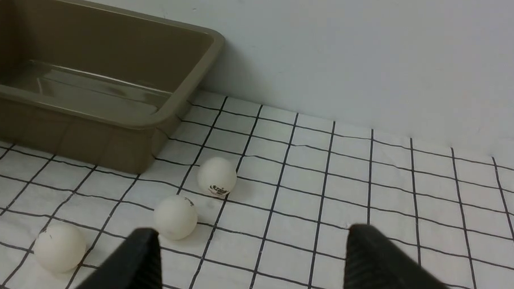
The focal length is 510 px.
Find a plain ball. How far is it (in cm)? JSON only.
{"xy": [59, 247], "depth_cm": 42.5}
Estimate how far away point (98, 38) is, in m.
0.680
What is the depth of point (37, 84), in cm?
68.2
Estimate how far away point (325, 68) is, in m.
0.638
